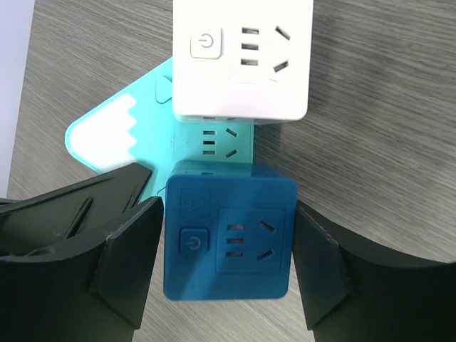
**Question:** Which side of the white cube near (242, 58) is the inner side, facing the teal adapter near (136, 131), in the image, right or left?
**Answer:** Left

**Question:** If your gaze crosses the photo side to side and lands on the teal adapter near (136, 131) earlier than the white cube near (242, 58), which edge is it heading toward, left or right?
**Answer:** Right

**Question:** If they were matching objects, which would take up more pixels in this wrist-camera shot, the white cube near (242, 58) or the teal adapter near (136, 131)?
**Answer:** The white cube

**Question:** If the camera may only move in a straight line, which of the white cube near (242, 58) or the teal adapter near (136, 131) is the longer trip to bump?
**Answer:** The teal adapter

